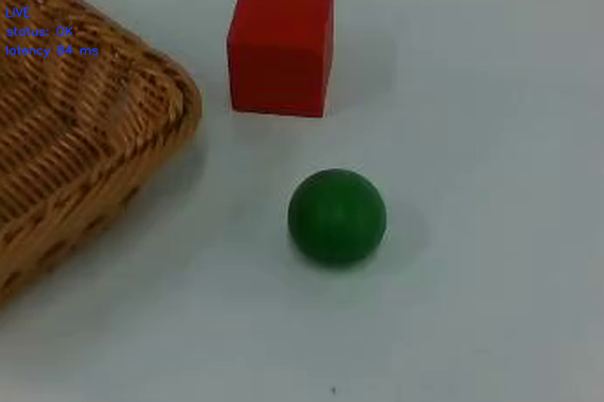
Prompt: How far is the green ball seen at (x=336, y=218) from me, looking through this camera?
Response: 45.6 cm.

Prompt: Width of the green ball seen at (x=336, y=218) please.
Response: 4.3 cm.

